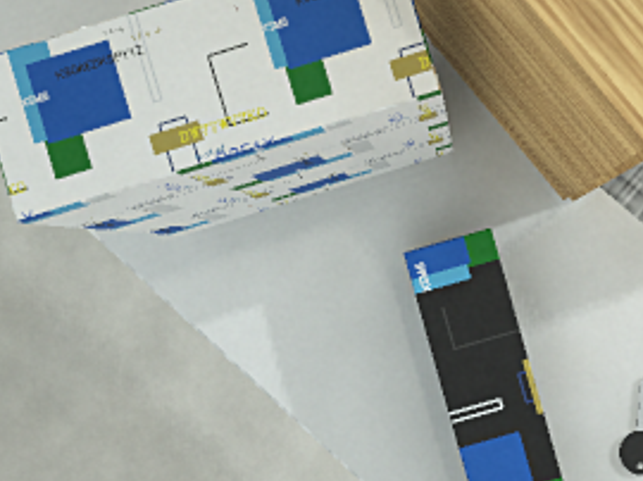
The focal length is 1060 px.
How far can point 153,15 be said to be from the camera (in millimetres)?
384

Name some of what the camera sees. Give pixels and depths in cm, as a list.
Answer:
- box [503, 439]: 53.0 cm
- key [641, 439]: 55.6 cm

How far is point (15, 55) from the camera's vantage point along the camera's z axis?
390 millimetres

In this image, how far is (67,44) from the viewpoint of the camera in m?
0.388

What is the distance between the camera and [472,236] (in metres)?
0.534

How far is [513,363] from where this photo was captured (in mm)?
530
